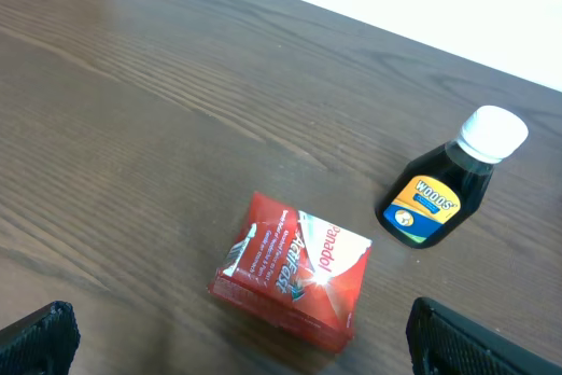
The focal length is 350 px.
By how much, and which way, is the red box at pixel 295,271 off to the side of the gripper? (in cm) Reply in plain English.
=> The side offset from the fingertips to the red box at pixel 295,271 works out to 3.7 cm right.
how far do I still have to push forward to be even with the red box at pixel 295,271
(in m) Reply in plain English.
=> Looking down the gripper's axis, the fingertips are behind the red box at pixel 295,271 by 0.094 m.
